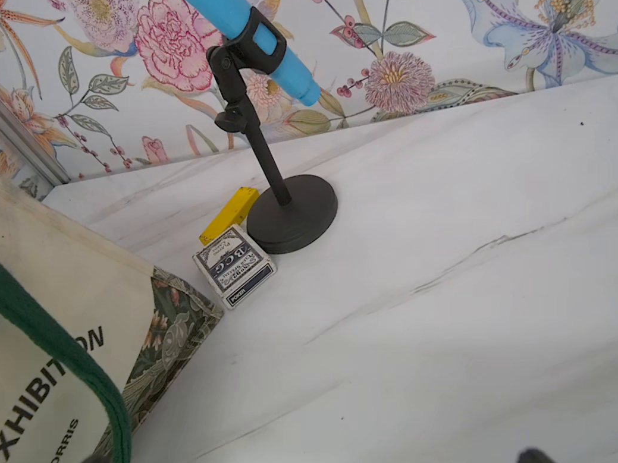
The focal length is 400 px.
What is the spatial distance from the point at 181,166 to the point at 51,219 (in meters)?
0.423

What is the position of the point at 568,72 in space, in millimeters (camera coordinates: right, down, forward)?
(302, -171, 480)

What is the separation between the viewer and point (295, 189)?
0.480 meters

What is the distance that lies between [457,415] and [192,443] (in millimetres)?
212

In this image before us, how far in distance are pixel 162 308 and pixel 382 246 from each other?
0.692 ft

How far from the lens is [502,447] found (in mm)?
247

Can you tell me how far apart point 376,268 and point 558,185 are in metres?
0.181

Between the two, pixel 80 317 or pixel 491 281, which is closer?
pixel 80 317

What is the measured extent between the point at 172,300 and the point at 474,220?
0.931 ft

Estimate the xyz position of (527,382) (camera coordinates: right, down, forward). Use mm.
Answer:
(149, 97, 268)

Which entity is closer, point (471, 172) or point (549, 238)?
point (549, 238)

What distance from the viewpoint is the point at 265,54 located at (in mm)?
369

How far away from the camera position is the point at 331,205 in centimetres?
44.2

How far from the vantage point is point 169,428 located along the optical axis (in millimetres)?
339

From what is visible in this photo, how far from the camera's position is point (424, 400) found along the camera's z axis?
283 mm

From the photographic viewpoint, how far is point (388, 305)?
347 mm

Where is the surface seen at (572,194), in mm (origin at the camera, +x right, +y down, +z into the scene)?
(235, -30, 360)

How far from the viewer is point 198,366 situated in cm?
37.5

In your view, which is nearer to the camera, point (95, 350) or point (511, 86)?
point (95, 350)

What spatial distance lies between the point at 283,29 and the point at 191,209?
0.254 metres

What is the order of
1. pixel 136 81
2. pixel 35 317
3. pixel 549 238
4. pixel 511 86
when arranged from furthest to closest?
pixel 136 81, pixel 511 86, pixel 549 238, pixel 35 317

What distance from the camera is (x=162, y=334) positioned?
0.321 meters

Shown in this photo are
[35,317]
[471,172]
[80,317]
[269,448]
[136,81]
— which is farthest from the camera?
[136,81]
